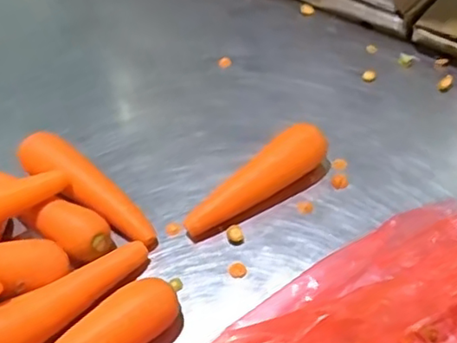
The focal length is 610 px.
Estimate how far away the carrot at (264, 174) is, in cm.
66.9
